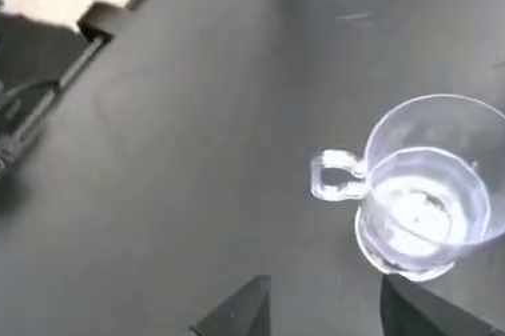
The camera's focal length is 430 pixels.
Input: Are the gripper fingertips closer than 2 in to the handle? Answer yes or no.
Output: no
